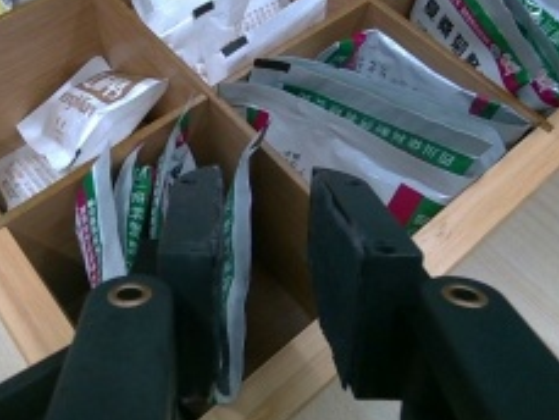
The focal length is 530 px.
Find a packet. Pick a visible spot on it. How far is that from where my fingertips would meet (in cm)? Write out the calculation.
Where the fingertips would meet: at (260, 206), depth: about 11.2 cm
Packet: at (91, 113), depth: about 17.5 cm
Forward = object depth - fingertip depth = 17.5 - 11.2 = 6.3 cm
Right of the fingertips: about -5.1 cm
Down from the fingertips: about -2.7 cm
Distance = sqrt(forward^2 + right^2 + down^2) = sqrt(6.3^2 + (-5.1)^2 + (-2.7)^2) = 8.5 cm
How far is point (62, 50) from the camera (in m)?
0.20
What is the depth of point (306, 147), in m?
0.16
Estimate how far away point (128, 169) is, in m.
0.14
